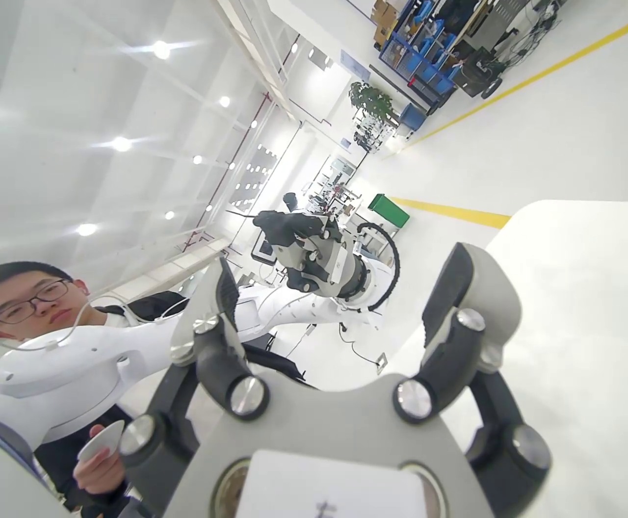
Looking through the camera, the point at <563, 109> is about 1.56 m away.
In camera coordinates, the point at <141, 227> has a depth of 7.93 m.
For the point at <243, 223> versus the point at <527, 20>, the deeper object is the point at <243, 223>.
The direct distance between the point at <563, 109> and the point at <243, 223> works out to 9.05 m.
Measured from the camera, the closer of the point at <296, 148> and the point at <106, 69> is the point at <106, 69>.
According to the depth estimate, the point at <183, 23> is 5.89 m from the camera.
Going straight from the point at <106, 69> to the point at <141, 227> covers 4.75 m.
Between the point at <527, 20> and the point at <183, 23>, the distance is 7.86 m.
